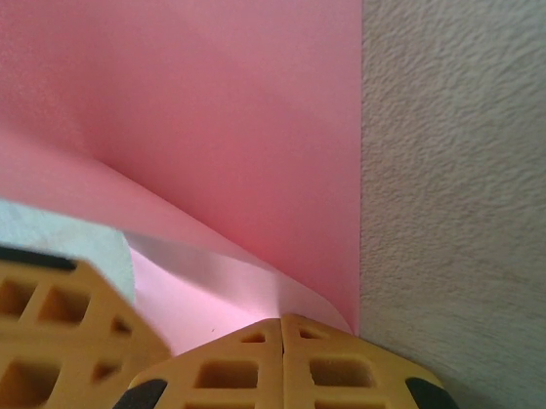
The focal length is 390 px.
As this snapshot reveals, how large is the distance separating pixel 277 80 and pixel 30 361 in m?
0.079

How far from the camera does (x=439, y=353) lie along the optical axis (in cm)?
6.4

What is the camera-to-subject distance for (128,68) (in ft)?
0.300

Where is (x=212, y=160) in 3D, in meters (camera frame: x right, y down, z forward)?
(-0.013, -0.010, 0.084)

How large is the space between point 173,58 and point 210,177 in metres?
0.026

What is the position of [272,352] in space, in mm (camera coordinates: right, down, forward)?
(0, 28, 73)

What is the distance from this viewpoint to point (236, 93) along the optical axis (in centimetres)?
6.9

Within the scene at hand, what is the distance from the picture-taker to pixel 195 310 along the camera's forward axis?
127 mm

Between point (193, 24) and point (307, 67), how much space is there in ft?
0.087

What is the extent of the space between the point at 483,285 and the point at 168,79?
7.0cm

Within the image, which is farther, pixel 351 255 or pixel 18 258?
pixel 18 258

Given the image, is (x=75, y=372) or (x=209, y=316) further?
(x=209, y=316)

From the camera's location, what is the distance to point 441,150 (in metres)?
0.048

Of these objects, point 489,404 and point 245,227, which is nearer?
point 489,404

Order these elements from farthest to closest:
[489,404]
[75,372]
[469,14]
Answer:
[75,372]
[489,404]
[469,14]

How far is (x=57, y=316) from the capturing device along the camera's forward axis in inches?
3.88

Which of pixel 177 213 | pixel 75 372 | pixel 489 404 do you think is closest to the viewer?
pixel 489 404

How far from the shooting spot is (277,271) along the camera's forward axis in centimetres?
8.4

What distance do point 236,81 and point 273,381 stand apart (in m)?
0.051

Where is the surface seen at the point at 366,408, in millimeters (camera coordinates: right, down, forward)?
(15, 32, 60)

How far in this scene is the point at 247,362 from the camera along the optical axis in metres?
0.073

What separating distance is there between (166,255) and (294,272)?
0.056 m

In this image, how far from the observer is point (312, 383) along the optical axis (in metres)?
0.063
